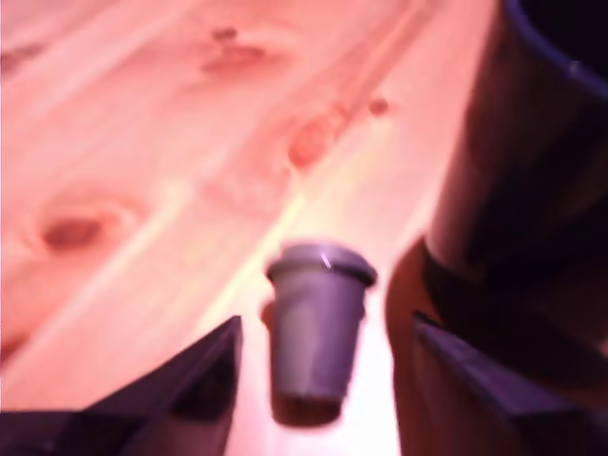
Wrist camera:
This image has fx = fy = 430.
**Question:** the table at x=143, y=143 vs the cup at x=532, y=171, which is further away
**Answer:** The table.

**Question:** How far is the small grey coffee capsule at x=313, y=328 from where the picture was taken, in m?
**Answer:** 0.122 metres.

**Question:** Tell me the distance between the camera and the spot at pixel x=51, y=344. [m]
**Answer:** 0.146 metres.

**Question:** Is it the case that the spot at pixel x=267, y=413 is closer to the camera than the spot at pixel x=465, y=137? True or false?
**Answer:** False.

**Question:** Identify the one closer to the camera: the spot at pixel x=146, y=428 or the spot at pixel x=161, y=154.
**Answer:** The spot at pixel x=146, y=428.

